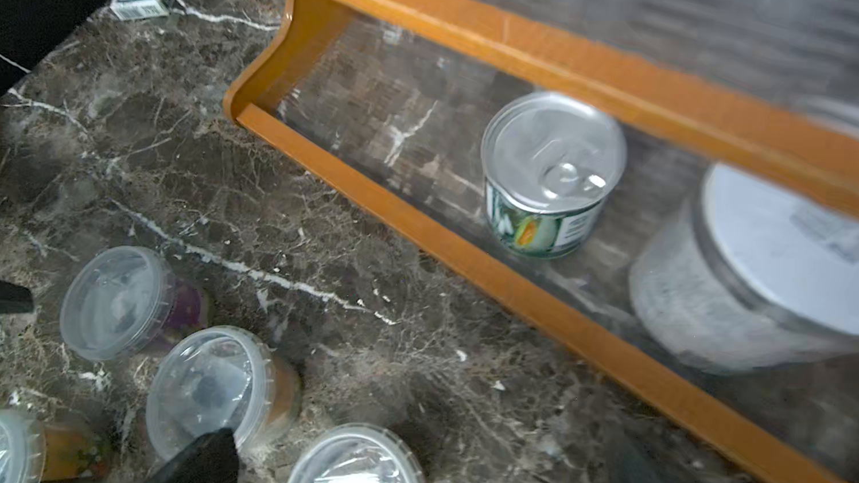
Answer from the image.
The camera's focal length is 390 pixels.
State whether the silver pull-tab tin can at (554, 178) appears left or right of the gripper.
Right.

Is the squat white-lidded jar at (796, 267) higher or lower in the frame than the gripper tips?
Higher.

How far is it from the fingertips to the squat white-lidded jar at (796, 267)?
140 mm.

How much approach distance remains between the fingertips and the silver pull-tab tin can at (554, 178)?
133 mm.

